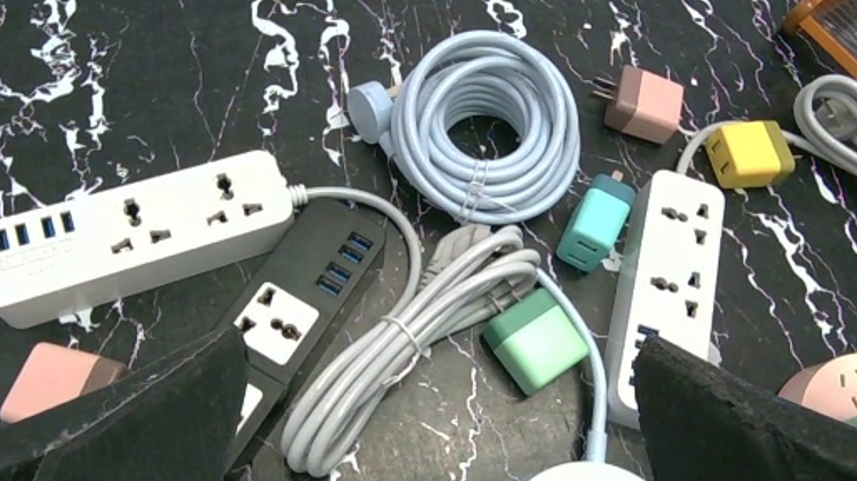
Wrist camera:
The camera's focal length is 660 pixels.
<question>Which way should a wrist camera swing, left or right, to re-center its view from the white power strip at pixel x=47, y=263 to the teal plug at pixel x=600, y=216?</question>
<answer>right</answer>
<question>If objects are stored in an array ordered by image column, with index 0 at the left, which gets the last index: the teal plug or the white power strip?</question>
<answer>the teal plug</answer>
